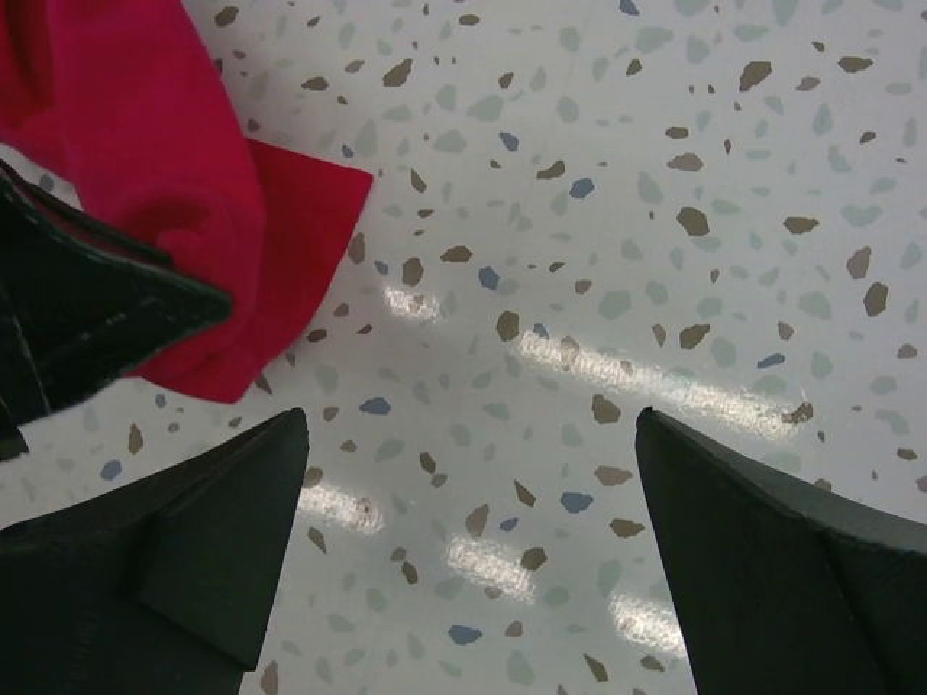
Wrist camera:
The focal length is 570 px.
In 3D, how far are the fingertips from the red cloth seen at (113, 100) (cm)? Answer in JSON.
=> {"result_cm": 24.6}
